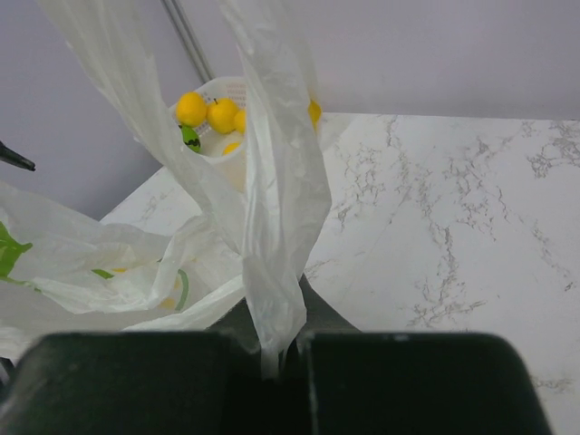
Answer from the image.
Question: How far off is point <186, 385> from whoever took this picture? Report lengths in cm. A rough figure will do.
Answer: Approximately 3 cm.

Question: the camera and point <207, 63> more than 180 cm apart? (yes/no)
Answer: No.

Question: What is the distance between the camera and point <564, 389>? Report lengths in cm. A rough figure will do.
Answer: Approximately 29 cm.

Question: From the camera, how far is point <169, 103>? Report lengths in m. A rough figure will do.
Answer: Approximately 0.89 m.

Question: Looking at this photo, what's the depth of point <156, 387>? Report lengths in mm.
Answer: Approximately 31 mm.

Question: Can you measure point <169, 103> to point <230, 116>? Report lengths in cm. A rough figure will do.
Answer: Approximately 20 cm.

